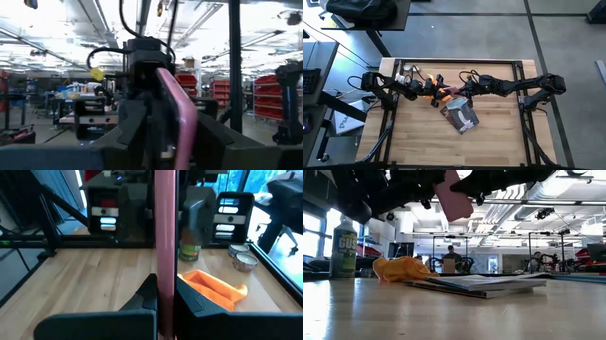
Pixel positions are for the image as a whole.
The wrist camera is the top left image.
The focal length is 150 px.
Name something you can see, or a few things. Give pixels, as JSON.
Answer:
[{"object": "pink slab", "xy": [182, 118]}]

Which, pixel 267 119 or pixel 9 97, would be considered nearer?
pixel 9 97

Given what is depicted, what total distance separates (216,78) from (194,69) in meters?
0.800

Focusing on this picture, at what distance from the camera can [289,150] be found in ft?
0.114

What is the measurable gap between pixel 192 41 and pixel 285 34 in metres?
2.319

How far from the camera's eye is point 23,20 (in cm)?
380.9

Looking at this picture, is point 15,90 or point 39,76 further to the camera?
point 39,76

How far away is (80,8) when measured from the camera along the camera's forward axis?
3508 millimetres

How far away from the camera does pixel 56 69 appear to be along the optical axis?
4.677 meters

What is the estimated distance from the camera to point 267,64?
479.3 centimetres

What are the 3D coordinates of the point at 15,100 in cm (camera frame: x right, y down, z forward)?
(-343.7, 35.6, 380.9)

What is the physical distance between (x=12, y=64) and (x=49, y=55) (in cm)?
95.9

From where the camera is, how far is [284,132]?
644 mm

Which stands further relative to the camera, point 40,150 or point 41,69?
point 41,69

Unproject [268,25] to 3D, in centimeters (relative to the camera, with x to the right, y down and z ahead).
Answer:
(278.4, -146.1, 362.2)

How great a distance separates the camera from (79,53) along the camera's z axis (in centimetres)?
488.0

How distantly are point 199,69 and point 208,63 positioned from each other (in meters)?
0.360

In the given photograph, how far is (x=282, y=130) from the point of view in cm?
65.4
